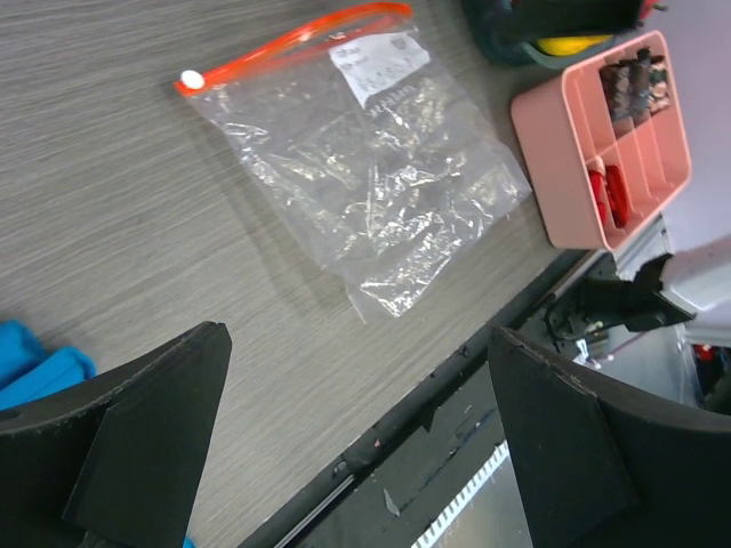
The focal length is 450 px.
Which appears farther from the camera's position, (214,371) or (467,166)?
(467,166)

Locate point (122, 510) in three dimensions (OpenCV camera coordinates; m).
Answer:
(-0.046, 0.044, 0.084)

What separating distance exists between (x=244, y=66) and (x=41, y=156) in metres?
0.161

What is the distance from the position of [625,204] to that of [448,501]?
1.491 feet

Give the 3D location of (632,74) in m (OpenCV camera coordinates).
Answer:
(0.370, -0.281, 0.618)

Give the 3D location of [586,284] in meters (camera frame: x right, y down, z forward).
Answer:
(0.324, 0.012, 0.657)

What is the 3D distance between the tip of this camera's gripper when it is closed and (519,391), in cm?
5.5

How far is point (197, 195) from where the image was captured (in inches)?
14.23

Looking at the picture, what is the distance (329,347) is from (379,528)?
19.8 cm

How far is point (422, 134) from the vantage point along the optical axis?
40.6cm

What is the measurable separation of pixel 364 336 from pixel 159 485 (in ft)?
1.170

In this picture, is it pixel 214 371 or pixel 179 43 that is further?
pixel 179 43

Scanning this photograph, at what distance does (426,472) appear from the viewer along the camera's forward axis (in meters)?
0.494

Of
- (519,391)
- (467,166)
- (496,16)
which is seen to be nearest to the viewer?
(519,391)

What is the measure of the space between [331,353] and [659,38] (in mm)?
664

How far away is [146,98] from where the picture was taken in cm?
34.1

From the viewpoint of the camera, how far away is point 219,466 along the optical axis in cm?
36.9

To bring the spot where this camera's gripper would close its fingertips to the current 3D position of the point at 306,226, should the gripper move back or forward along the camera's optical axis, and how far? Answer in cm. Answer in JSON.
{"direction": "forward", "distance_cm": 23.1}

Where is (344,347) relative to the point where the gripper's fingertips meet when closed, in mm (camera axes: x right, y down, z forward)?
(-18, 51, 290)

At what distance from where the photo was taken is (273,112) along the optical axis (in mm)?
396

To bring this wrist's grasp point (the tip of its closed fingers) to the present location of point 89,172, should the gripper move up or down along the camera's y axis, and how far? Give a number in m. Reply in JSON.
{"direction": "up", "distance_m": 0.093}

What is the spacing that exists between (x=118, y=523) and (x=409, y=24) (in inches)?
18.91

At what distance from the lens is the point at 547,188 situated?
58.9 cm

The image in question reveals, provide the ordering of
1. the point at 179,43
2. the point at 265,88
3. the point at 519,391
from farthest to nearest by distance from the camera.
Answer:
the point at 265,88 → the point at 179,43 → the point at 519,391

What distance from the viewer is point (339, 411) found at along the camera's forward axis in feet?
1.426

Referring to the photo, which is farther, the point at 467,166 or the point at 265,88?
the point at 467,166

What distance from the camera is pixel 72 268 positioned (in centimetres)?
31.2
